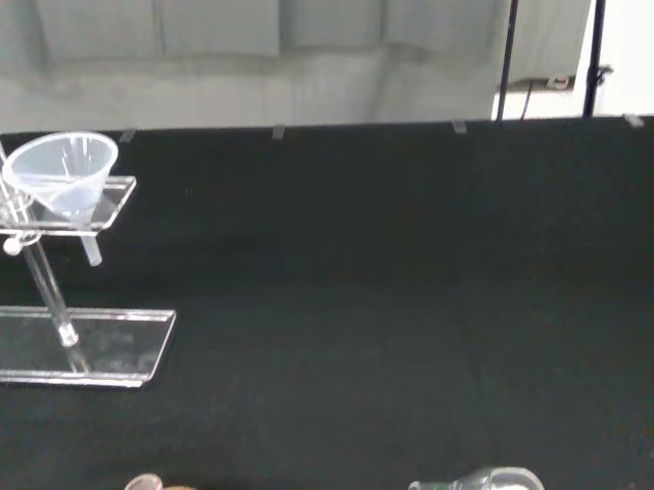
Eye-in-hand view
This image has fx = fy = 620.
Operator: camera to the funnel located at <64, 177> distance pls
(in cm) Leave out the unit.
Robot: 53.5
Operator: Which is at a greater distance from the camera, pixel <36, 238> or pixel <575, 179>?
Robot: pixel <575, 179>
Operator: Tell me whether pixel <391, 87> is closer to the camera than pixel <174, 169>. Write 1 for yes and 0 for no.
Robot: 0
Operator: In this picture, how far from the camera is pixel <558, 29>, in cm? Leave out the unit.
Robot: 139.8
Operator: Along the viewing direction, how far away is pixel <28, 134>, in cm? Leave out the unit.
Robot: 102.9
